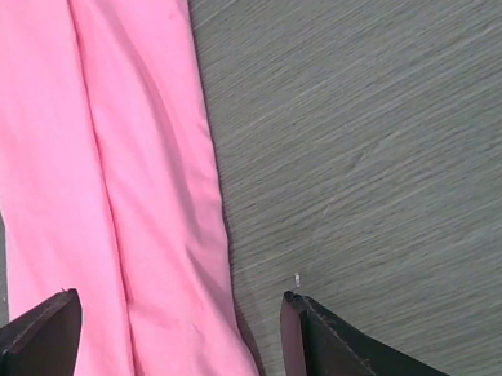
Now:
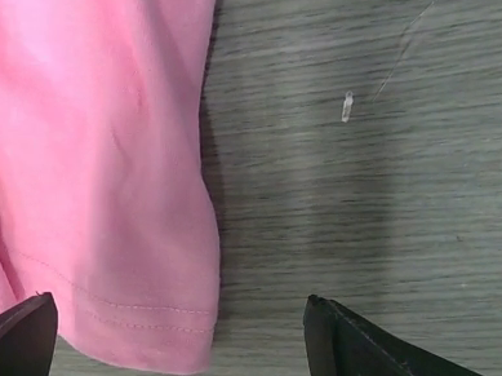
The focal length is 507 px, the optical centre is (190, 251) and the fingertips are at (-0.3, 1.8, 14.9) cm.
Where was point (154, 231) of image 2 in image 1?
[221, 369]
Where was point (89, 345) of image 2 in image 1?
out of view
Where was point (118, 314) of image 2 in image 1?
out of view
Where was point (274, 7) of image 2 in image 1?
[252, 244]
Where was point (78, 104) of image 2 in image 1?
[175, 315]
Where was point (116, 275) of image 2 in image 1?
out of view
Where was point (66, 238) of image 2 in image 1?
out of view
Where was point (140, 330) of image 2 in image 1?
out of view
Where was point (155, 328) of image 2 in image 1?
out of view
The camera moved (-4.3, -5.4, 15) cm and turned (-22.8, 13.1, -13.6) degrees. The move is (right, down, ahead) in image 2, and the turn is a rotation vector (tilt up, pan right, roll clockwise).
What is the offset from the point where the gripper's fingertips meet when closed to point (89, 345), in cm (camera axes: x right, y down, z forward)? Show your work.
In image 1: out of view, so can't triangulate
Depth ≈ 16.6 cm
Right of the camera = (x - centre x) × depth / focal length = (89 - 190) × 16.6 / 507 = -3.3 cm
Down from the camera = (y - centre y) × depth / focal length = (345 - 251) × 16.6 / 507 = 3.1 cm
Offset = (right, down, depth) - fingertips = (-3.3, 3.1, 16.6) - (-0.3, 1.8, 14.9) = (-3.0, 1.3, 1.7) cm
Would closing now pinch that exact spot? no
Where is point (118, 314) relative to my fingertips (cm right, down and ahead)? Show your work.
In image 1: out of view, so can't triangulate
Depth ≈ 16.1 cm
Right of the camera = (x - centre x) × depth / focal length = (118 - 190) × 16.1 / 507 = -2.3 cm
Down from the camera = (y - centre y) × depth / focal length = (314 - 251) × 16.1 / 507 = 2.0 cm
Offset = (right, down, depth) - fingertips = (-2.3, 2.0, 16.1) - (-0.3, 1.8, 14.9) = (-2.0, 0.2, 1.2) cm
Would closing now pinch that exact spot? maybe
